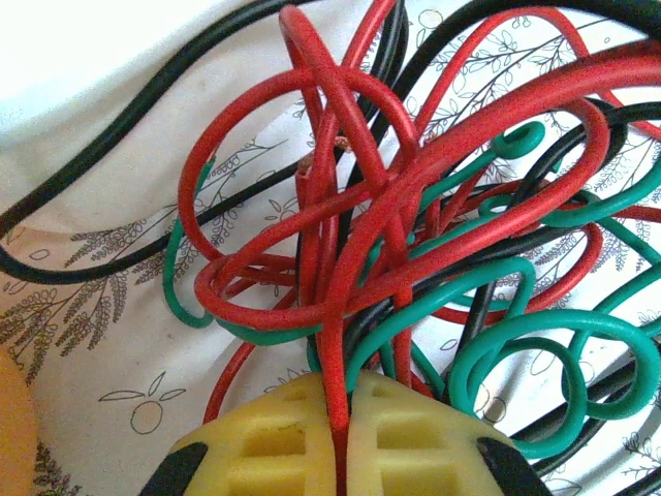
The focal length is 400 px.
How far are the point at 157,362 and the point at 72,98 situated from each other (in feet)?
0.237

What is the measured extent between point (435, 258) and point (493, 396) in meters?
0.067

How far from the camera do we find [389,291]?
0.213 feet

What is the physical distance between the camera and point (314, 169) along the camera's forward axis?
0.074 metres

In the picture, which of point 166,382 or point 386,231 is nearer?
point 386,231

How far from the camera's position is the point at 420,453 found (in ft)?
0.197

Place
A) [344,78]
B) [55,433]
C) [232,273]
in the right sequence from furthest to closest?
[55,433] > [232,273] > [344,78]

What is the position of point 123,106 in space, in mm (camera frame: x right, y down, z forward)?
(-60, -40, 114)

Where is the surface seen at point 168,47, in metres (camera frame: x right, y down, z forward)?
(-0.043, -0.053, 0.104)

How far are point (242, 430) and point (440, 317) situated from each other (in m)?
0.059

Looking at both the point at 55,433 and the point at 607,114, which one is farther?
the point at 55,433

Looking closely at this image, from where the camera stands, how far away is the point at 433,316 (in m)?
0.114

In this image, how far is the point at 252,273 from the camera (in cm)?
9.5

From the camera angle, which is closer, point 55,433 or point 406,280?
point 406,280

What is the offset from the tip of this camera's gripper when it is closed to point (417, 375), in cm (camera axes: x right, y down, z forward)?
(2.0, -0.1, 1.2)

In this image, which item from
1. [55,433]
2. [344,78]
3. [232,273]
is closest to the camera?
[344,78]

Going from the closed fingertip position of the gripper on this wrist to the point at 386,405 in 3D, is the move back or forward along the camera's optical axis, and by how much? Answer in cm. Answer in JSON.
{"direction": "back", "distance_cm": 1.9}

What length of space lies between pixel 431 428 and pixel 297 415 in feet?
0.077

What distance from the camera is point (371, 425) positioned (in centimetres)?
6.8

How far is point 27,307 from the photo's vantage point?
0.113 metres

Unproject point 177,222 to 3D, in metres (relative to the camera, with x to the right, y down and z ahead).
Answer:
(-0.044, -0.007, 0.113)

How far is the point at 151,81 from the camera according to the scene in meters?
0.110

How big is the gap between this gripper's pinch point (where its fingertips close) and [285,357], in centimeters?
2.3

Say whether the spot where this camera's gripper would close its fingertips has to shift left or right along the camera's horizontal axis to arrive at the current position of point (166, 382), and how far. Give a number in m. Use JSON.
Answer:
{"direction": "left", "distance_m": 0.047}

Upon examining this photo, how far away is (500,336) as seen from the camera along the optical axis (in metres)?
0.079

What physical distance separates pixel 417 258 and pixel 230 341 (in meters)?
0.068

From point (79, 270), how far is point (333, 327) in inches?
3.48
